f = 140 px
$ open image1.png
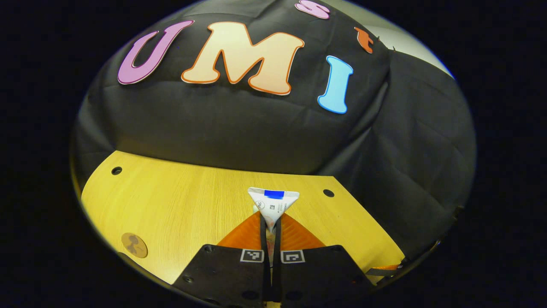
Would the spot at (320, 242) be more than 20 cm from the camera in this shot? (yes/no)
no
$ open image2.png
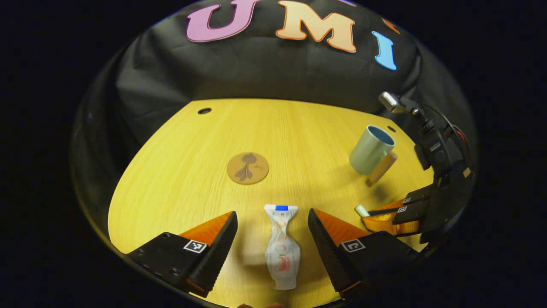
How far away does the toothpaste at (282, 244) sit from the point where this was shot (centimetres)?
13.6 cm
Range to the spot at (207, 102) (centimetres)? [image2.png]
50.5 cm
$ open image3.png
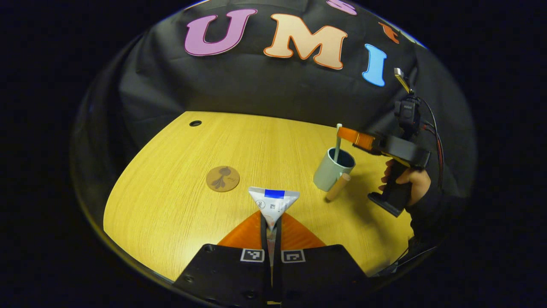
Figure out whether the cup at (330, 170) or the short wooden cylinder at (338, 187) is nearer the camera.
the short wooden cylinder
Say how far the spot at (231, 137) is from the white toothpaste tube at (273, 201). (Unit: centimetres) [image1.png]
37.1 cm
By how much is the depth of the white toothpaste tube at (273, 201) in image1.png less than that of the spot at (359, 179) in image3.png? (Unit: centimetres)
25.4 cm
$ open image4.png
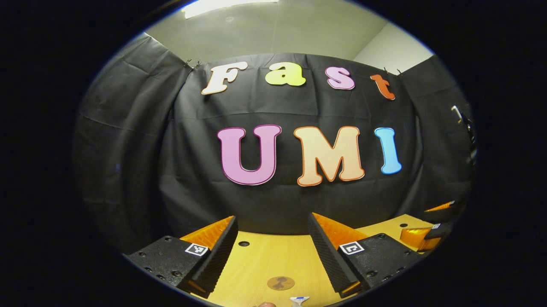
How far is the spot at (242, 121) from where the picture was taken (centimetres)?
65.1 cm
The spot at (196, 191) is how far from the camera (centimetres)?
61.5 cm
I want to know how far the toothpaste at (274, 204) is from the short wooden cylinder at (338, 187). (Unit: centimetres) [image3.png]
17.0 cm
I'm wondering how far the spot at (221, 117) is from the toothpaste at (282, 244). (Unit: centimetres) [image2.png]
41.2 cm
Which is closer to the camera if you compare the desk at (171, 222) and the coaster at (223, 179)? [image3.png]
the desk
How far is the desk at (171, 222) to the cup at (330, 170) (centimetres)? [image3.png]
35.1 cm
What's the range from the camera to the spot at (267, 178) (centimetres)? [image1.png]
52.8 cm
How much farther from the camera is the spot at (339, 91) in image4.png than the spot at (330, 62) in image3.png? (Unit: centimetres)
23.5 cm
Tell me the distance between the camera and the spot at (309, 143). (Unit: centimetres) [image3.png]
50.7 cm
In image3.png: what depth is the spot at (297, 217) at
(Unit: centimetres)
24.5 cm
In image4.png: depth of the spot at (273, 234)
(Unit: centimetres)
57.5 cm
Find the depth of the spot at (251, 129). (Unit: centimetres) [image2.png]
35.5 cm
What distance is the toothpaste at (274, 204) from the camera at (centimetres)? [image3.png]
12.2 cm
